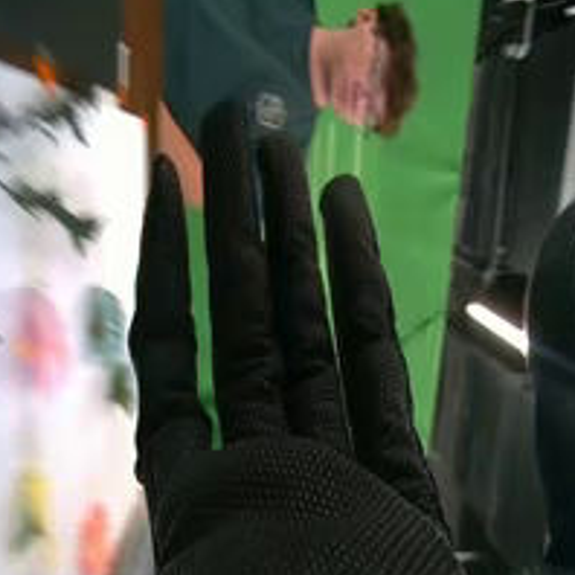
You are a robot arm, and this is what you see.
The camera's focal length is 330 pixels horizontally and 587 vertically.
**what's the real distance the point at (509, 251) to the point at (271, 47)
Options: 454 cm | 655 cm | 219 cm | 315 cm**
219 cm

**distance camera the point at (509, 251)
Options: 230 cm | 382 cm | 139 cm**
230 cm

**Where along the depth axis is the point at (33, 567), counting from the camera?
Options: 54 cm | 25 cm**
25 cm

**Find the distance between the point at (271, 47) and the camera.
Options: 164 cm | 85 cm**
85 cm

